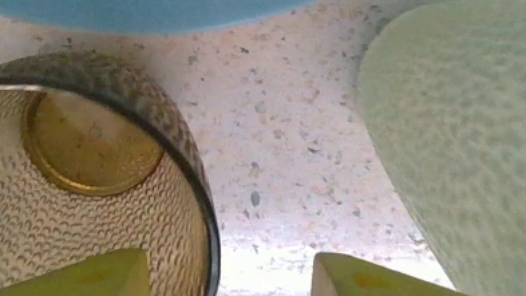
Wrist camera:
Input: Can you tell me the distance from the gripper's fingers to the pale green frosted cup at pixel (x=506, y=105), in centimetres?
Output: 5.6
